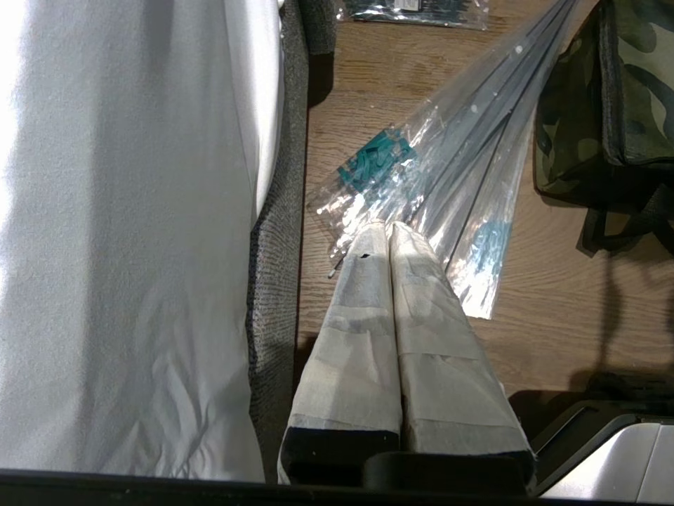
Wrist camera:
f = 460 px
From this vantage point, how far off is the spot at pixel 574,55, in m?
~0.561 m
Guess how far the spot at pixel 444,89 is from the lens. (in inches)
~25.5 in
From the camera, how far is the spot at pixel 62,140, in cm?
~11.4 cm
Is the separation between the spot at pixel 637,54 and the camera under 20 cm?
nope
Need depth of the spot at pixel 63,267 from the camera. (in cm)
~11.4 cm
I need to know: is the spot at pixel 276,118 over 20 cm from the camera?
yep
